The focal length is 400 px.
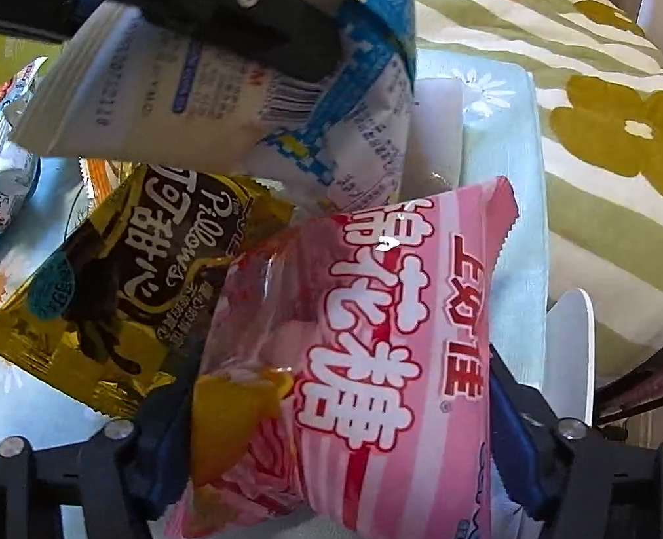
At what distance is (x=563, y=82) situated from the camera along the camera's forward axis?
0.51m

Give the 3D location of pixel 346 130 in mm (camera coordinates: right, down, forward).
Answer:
(4, -38, 105)

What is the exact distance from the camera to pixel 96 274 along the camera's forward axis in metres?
0.11

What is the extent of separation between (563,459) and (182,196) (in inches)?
4.87

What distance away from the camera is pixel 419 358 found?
0.289 feet

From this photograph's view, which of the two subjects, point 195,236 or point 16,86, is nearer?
point 195,236

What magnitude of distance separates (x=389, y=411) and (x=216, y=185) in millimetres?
84

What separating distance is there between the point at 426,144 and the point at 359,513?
0.14 m

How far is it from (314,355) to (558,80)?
647 mm

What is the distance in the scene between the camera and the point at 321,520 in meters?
0.12

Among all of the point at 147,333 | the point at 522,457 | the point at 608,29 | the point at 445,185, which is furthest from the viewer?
the point at 608,29

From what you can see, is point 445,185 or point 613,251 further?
point 613,251

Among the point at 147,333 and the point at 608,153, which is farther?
the point at 608,153

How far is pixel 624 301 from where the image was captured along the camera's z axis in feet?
1.25

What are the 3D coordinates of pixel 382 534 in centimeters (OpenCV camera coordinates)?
(1.1, 6.1, 7.7)

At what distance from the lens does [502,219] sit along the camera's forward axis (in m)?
0.12

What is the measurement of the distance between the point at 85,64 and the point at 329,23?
59 millimetres

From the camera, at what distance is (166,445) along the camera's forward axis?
0.07 metres

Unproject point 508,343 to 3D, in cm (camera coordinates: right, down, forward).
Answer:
(6.6, 2.9, 14.0)

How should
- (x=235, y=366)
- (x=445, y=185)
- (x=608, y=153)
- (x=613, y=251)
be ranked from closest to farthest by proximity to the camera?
(x=235, y=366) < (x=445, y=185) < (x=613, y=251) < (x=608, y=153)

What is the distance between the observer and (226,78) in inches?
3.23

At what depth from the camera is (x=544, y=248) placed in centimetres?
16.0

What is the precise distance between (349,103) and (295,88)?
1.6 cm
